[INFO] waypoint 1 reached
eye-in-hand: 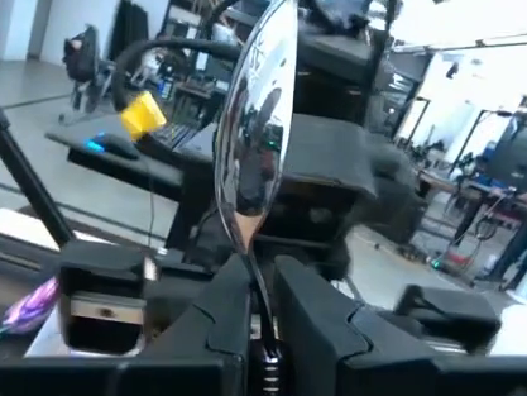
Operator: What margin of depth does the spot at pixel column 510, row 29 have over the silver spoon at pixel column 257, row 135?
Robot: 4.07 m
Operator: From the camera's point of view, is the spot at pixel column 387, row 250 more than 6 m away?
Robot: no
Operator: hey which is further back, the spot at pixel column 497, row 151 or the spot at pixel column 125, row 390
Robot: the spot at pixel column 497, row 151
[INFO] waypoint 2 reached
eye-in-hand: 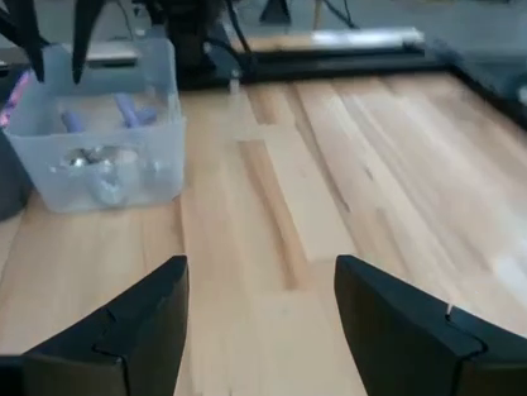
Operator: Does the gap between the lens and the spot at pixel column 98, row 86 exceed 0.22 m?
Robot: yes
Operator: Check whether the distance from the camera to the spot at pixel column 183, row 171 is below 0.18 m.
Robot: no
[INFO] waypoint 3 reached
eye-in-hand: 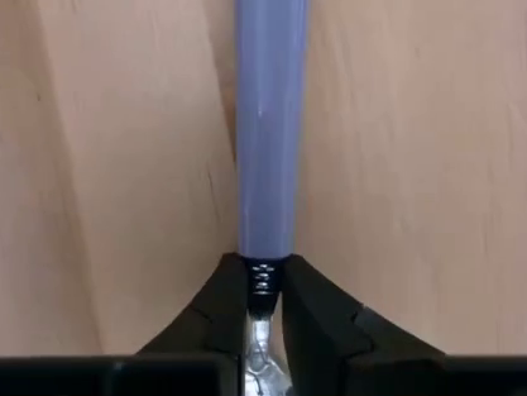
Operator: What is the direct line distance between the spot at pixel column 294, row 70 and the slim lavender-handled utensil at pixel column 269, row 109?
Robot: 0.01 m
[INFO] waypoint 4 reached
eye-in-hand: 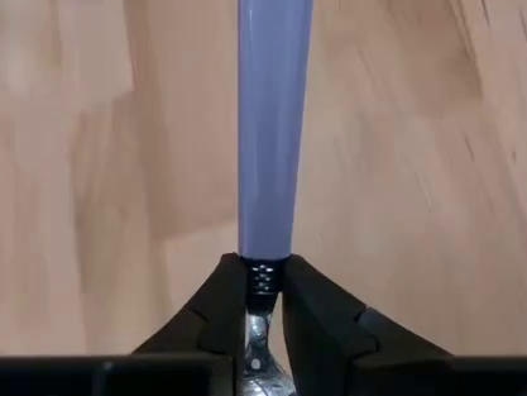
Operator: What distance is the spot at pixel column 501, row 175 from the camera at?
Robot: 0.14 m
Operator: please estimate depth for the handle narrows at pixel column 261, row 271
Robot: 0.10 m
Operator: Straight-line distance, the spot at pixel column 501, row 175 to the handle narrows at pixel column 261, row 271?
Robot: 0.09 m
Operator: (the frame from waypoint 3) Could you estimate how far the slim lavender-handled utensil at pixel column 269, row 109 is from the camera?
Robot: 0.10 m
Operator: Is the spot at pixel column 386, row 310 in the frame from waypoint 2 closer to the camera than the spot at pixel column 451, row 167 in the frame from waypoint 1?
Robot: yes
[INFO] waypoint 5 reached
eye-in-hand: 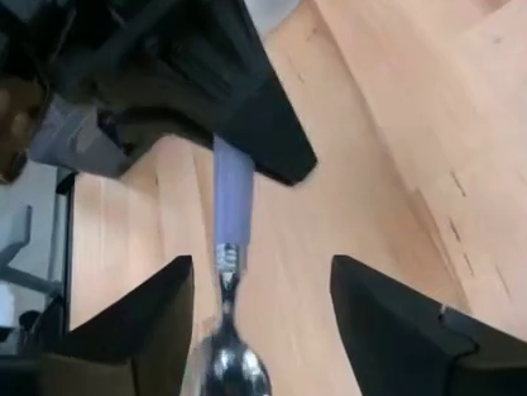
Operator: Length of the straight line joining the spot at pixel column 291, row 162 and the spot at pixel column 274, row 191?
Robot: 0.12 m
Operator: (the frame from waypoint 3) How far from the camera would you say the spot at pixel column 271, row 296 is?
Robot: 0.10 m
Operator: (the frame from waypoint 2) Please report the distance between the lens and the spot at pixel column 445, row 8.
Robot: 3.79 m
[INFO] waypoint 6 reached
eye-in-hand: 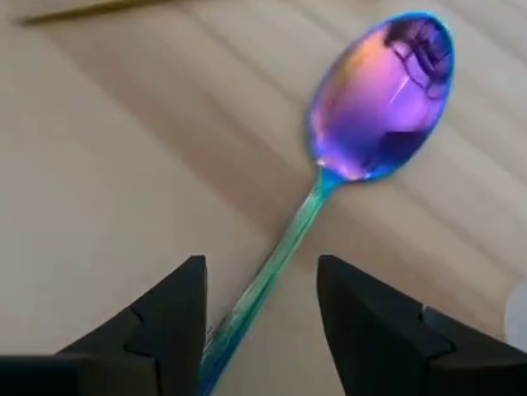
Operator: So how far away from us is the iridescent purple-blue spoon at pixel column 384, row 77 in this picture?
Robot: 0.15 m
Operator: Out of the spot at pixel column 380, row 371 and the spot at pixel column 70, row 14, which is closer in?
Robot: the spot at pixel column 380, row 371
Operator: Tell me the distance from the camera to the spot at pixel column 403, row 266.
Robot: 0.15 m
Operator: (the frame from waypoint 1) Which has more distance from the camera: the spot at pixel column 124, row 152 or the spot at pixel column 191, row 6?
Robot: the spot at pixel column 191, row 6
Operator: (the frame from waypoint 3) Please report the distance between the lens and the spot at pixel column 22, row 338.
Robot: 0.10 m
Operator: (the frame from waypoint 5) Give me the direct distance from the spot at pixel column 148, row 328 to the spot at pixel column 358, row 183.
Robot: 0.18 m
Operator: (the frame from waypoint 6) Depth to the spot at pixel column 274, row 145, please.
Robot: 0.16 m
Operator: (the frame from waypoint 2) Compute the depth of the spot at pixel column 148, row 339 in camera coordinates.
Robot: 0.07 m
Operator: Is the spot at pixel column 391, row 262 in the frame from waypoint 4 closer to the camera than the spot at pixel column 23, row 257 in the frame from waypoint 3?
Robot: no
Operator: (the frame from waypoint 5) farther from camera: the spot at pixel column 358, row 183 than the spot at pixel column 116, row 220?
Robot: no
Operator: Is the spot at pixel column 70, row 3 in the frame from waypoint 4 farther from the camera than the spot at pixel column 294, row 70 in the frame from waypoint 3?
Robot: yes
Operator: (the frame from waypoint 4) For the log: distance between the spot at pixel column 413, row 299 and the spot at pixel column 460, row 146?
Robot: 0.05 m
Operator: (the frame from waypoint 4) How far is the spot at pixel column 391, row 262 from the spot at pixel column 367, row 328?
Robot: 0.08 m
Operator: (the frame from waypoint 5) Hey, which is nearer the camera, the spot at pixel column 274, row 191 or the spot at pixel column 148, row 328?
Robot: the spot at pixel column 148, row 328
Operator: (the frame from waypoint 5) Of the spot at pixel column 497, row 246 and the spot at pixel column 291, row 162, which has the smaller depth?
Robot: the spot at pixel column 291, row 162
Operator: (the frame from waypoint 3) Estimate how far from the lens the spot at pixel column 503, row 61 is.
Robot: 0.10 m
